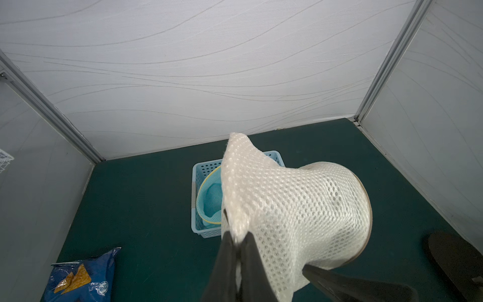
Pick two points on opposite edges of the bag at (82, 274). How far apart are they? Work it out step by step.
Real size ≈ 16.2 cm
Opposite edges: (50, 274), (113, 274)
Size in pixels = 113 − 50 = 63 px
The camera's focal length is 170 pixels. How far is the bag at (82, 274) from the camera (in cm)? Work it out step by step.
Distance = focal length × real size / size in pixels = 170 × 16.2 / 63 = 43.7 cm
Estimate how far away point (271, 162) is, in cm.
13.8
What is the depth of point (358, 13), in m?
0.508
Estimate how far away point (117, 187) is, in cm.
62.1
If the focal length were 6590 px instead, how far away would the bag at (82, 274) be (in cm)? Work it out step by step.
Distance = focal length × real size / size in pixels = 6590 × 16.2 / 63 = 1694.6 cm
